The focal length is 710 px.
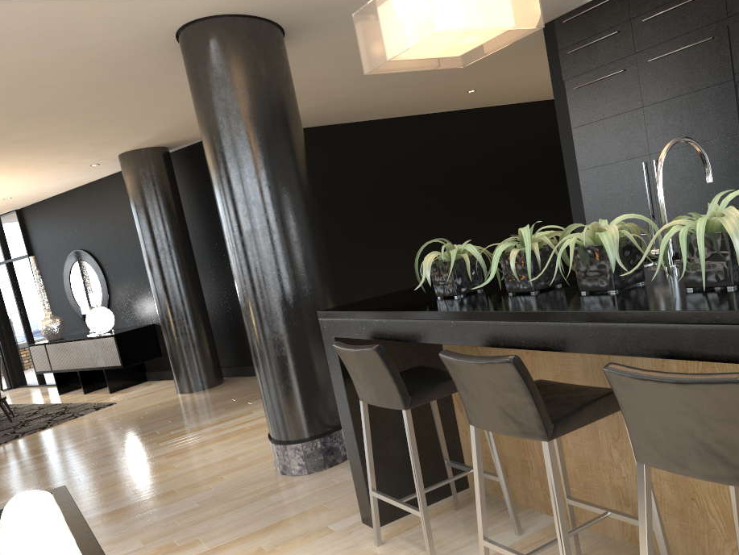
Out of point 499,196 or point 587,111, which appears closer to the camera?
point 587,111

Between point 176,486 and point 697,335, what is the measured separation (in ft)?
12.6

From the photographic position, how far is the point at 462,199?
9800mm

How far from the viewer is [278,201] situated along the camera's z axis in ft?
14.1

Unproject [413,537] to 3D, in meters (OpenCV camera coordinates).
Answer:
(0.20, 1.18, 3.14)

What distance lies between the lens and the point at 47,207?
10.3 m

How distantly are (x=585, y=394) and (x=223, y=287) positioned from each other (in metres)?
6.57

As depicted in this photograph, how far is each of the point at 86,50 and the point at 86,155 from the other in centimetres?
356

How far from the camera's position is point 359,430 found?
3.29 m

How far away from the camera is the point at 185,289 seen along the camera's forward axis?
8.01 meters

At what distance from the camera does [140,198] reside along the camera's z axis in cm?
791

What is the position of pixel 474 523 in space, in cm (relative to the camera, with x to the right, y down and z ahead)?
(48, 112, 316)

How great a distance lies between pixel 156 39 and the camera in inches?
172

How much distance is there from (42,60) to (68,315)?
6.97m

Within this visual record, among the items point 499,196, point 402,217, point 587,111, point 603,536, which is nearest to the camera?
point 603,536

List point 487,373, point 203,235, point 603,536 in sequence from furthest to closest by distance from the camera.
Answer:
1. point 203,235
2. point 603,536
3. point 487,373

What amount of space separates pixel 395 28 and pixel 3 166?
5818 mm

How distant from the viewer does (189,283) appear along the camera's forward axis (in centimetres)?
805

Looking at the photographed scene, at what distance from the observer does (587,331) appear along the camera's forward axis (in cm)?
190

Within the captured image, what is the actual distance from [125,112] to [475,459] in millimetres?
4805

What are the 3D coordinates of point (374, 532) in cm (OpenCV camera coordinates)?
(2, 115, 313)

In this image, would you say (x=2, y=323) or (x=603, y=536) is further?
(x=2, y=323)

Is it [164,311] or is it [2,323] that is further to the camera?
[2,323]
